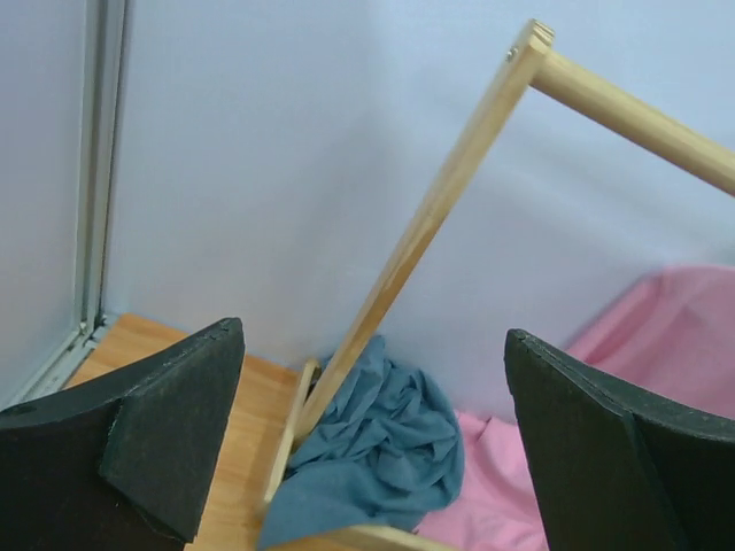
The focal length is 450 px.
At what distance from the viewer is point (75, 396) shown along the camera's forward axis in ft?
0.273

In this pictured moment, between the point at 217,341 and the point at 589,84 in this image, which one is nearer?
the point at 217,341

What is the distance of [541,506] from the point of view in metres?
0.116

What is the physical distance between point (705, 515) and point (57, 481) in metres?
0.092

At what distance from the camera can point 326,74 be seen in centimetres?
46.1

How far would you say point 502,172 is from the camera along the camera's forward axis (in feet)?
1.701

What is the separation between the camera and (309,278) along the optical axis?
626 mm

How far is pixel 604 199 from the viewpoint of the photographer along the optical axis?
1.737ft

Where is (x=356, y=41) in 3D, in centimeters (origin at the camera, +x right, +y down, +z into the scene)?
(-1.8, -23.5, 44.0)

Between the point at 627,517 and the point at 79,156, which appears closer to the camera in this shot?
the point at 627,517

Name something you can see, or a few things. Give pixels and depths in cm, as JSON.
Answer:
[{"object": "blue-grey cloth", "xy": [379, 442], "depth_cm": 62.1}, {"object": "wooden rack pole", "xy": [451, 201], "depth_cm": 38.1}]

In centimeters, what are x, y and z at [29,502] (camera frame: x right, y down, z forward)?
(-4.8, 3.1, 6.1)

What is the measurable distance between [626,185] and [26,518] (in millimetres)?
586

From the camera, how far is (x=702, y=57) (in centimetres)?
42.6

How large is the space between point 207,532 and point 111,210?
418 mm

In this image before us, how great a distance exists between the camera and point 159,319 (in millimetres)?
697

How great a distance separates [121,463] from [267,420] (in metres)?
0.609

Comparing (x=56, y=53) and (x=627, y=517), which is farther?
(x=56, y=53)
